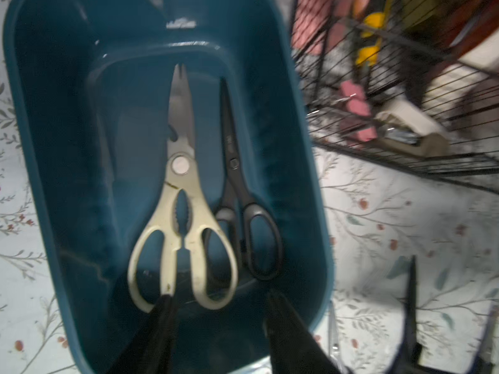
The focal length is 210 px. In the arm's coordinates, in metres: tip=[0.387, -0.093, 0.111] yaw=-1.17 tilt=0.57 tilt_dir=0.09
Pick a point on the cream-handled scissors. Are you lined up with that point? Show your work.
Cream-handled scissors: at (182, 178)
Spot straight below the gripper: (200, 256)
Offset right in the image: about -0.015 m
Offset up in the image: about 0.060 m
Image right, in the arm's axes = (cos(yaw), sin(yaw)) = (cos(-1.17), sin(-1.17)) = (0.390, -0.921)
Image up, in the arm's axes = (-sin(yaw), cos(yaw)) = (0.921, 0.390)
Move = offset right * image right + offset up * image up = -0.015 * (0.390, -0.921) + 0.060 * (0.921, 0.390) = (0.049, 0.037) m
New position = tip + move = (0.387, -0.093) + (0.049, 0.037) = (0.436, -0.056) m
Length of the move = sqrt(0.049^2 + 0.037^2) = 0.061 m
Lined up (within 0.02 m)? 0.061 >= 0.02, so no
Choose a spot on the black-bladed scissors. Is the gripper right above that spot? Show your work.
Black-bladed scissors: at (234, 190)
Spot straight below the gripper: (200, 256)
Offset right in the image: about 0.031 m
Offset up in the image: about 0.051 m
Image right, in the arm's axes = (cos(yaw), sin(yaw)) = (cos(-1.17), sin(-1.17)) = (0.390, -0.921)
Image up, in the arm's axes = (-sin(yaw), cos(yaw)) = (0.921, 0.390)
Move = offset right * image right + offset up * image up = 0.031 * (0.390, -0.921) + 0.051 * (0.921, 0.390) = (0.059, -0.009) m
New position = tip + move = (0.387, -0.093) + (0.059, -0.009) = (0.446, -0.102) m
Length of the move = sqrt(0.059^2 + (-0.009)^2) = 0.060 m
Lined up (within 0.02 m)? 0.060 >= 0.02, so no
